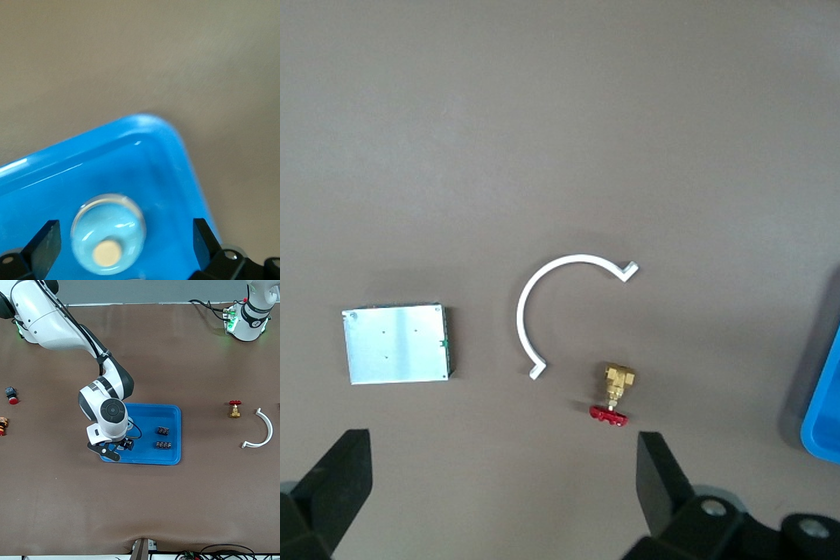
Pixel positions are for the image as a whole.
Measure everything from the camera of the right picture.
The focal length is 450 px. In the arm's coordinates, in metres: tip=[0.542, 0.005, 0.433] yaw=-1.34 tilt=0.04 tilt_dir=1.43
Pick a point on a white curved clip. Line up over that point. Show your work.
White curved clip: at (522, 310)
Where the gripper would land: (537, 307)
Error right in the image ≈ -0.019 m
Error up in the image ≈ -0.004 m
Image right, in the arm's axes = (cos(yaw), sin(yaw)) = (cos(-1.34), sin(-1.34)) = (0.229, -0.973)
Image up, in the arm's axes = (-sin(yaw), cos(yaw)) = (0.973, 0.229)
Move = error right × image right + error up × image up = -0.019 × (0.229, -0.973) + (-0.004) × (0.973, 0.229) = (-0.008, 0.018) m
Target = tip + move = (0.542, 0.005) + (-0.008, 0.018) = (0.534, 0.023) m
Distance to move = √((-0.008)² + 0.018²) = 0.01970 m
Already lined up (within 0.02 m)? 0.01970 < 0.02, so yes
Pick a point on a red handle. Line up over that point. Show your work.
Red handle: at (608, 416)
Where the gripper would land: (537, 307)
Error right in the image ≈ 0.088 m
Error up in the image ≈ -0.136 m
Image right, in the arm's axes = (cos(yaw), sin(yaw)) = (cos(-1.34), sin(-1.34)) = (0.229, -0.973)
Image up, in the arm's axes = (-sin(yaw), cos(yaw)) = (0.973, 0.229)
Move = error right × image right + error up × image up = 0.088 × (0.229, -0.973) + (-0.136) × (0.973, 0.229) = (-0.112, -0.117) m
Target = tip + move = (0.542, 0.005) + (-0.112, -0.117) = (0.430, -0.112) m
Distance to move = √((-0.112)² + (-0.117)²) = 0.162 m
Already lined up (within 0.02 m)? 0.162 ≥ 0.02, so no
